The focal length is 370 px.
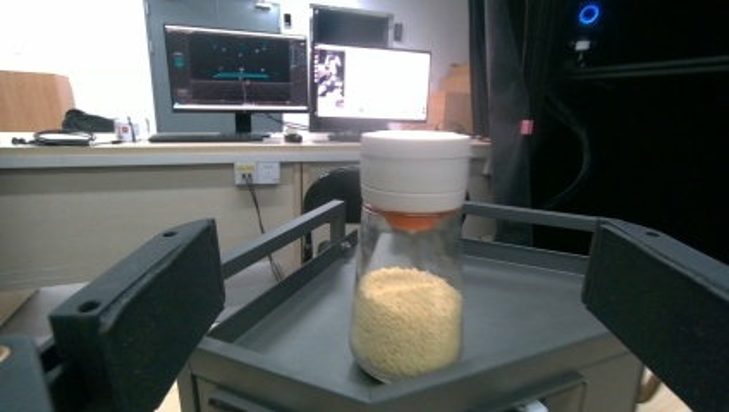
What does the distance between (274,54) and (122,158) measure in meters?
0.837

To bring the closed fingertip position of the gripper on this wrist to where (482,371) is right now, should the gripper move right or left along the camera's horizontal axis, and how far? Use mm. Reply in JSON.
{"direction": "right", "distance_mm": 50}

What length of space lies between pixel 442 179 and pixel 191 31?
1.812 metres

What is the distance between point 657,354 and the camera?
0.076 meters

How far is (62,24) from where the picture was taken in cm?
309.4

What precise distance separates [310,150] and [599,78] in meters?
1.121

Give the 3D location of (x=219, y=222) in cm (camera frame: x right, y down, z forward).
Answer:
(-58.9, 6.2, 151.3)

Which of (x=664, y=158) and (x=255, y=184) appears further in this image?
(x=255, y=184)

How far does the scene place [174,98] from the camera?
5.439 ft

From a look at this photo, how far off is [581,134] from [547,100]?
0.644 ft

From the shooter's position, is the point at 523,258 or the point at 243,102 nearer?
the point at 523,258

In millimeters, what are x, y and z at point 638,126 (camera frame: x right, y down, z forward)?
(960, -284, 1297)

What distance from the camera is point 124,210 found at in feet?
4.500

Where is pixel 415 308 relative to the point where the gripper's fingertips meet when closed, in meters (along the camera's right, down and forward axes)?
(0.018, 0.048, 0.090)

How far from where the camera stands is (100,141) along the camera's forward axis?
54.88 inches

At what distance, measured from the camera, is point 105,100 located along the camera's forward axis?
129.63 inches

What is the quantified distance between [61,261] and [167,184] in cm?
45.5

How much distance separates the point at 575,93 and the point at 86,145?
182.9 centimetres

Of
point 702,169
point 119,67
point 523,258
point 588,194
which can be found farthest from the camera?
point 119,67

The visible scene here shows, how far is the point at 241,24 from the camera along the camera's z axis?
3.508 m

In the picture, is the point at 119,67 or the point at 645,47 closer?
the point at 645,47

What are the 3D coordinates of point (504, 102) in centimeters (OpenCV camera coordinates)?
(58.3, -43.8, 155.2)

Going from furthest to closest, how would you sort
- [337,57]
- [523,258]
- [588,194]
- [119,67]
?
[119,67]
[337,57]
[588,194]
[523,258]

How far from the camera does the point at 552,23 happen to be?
143.6 cm

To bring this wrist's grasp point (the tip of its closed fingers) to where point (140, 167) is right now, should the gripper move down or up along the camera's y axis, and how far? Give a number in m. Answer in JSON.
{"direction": "up", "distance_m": 0.152}

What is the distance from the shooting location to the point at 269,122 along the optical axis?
6.950ft

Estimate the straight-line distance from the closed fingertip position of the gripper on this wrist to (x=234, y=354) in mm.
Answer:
135
